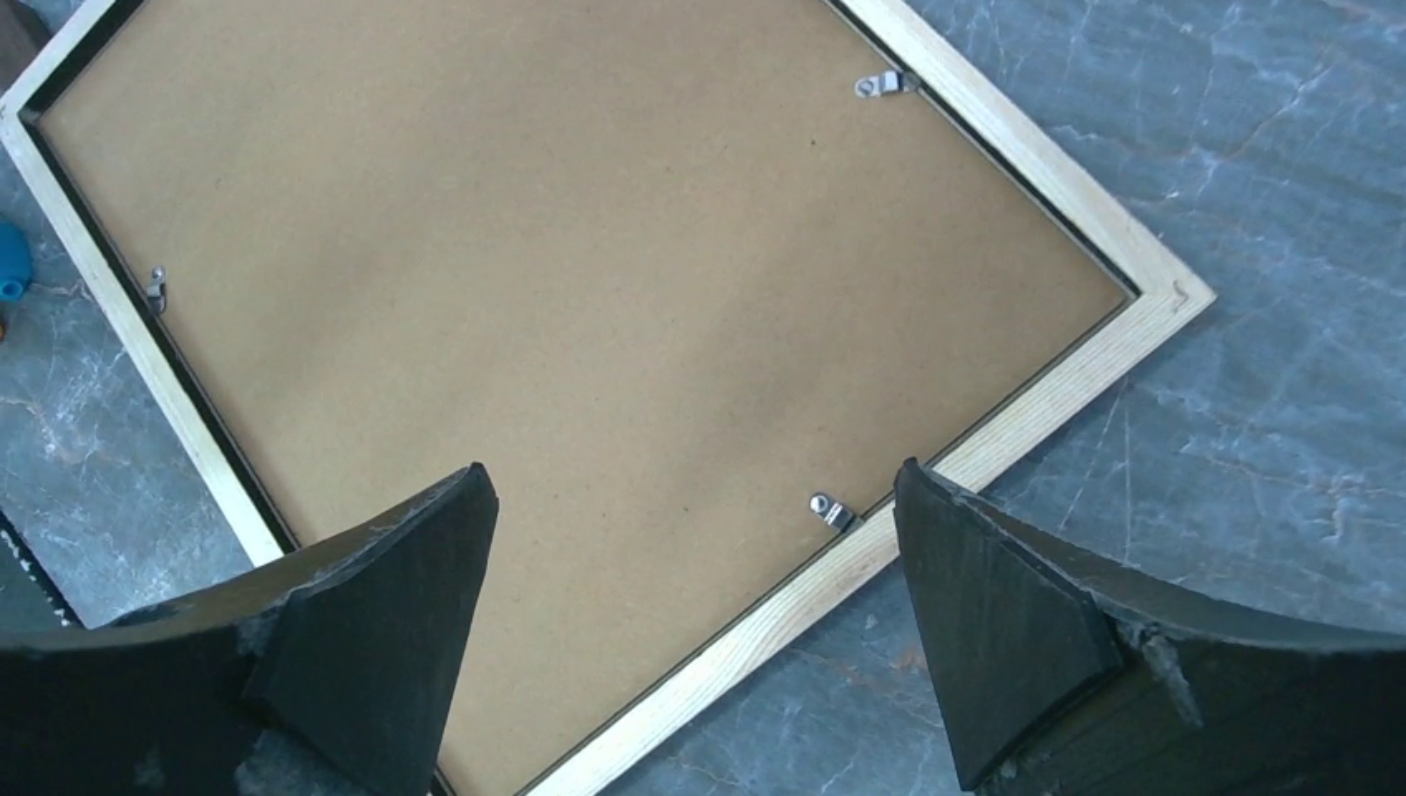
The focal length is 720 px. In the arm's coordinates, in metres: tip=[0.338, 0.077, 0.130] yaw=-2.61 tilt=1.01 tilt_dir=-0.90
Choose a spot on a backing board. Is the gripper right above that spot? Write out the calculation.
Backing board: pixel (564, 249)
Going straight down, the gripper lands at: (764, 480)
Error right in the image ≈ -0.078 m
Error up in the image ≈ 0.091 m
Image right, in the arm's axes = (cos(yaw), sin(yaw)) = (cos(-2.61), sin(-2.61)) = (-0.862, -0.507)
Image up, in the arm's axes = (-sin(yaw), cos(yaw)) = (0.507, -0.862)
Move = error right × image right + error up × image up = -0.078 × (-0.862, -0.507) + 0.091 × (0.507, -0.862) = (0.113, -0.039) m
New position = tip + move = (0.338, 0.077) + (0.113, -0.039) = (0.451, 0.038) m
Distance to move = √(0.113² + (-0.039)²) = 0.120 m
Lined up (within 0.02 m)? 0.120 ≥ 0.02, so no
